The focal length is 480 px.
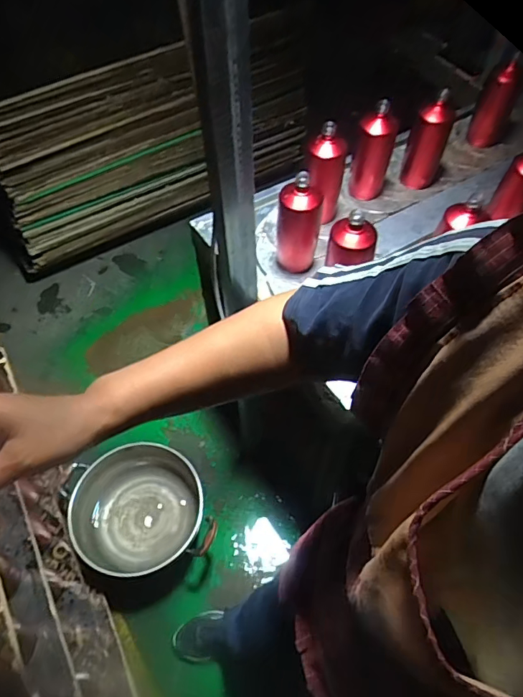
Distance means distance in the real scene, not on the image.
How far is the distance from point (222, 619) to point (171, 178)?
5.000 feet

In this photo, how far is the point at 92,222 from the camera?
1.804 m

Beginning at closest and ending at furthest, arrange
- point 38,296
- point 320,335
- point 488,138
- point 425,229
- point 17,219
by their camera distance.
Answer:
1. point 320,335
2. point 425,229
3. point 488,138
4. point 17,219
5. point 38,296

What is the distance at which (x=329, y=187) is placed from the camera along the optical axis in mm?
1024

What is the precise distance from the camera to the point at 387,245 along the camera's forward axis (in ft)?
3.325

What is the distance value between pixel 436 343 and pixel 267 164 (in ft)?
6.569

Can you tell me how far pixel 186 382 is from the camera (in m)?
0.402

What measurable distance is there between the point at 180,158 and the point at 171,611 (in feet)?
5.074

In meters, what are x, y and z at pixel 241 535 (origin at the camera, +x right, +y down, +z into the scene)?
(-0.056, 0.518, 1.324)

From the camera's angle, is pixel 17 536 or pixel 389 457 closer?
pixel 389 457

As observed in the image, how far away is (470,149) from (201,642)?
53.58 inches

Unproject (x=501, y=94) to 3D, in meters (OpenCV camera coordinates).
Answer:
(0.551, -0.582, 1.121)

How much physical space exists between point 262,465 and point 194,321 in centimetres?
66.3

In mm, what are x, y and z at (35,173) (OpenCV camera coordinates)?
(-718, -556, 1547)

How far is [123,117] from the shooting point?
161.4 cm

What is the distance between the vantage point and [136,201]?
6.051ft

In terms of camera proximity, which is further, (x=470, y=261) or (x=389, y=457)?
(x=389, y=457)

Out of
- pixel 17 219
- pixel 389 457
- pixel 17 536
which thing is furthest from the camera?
pixel 17 219

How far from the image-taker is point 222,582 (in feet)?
4.213

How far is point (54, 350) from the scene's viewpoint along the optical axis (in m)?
1.688

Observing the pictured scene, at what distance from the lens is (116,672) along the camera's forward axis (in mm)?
1095

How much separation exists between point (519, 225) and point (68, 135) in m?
1.629

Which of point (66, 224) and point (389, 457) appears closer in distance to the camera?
point (389, 457)
